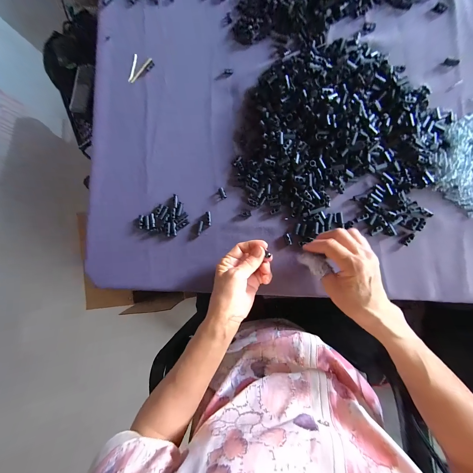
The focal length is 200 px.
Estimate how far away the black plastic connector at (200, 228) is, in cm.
33.9
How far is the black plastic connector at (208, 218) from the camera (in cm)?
33.9
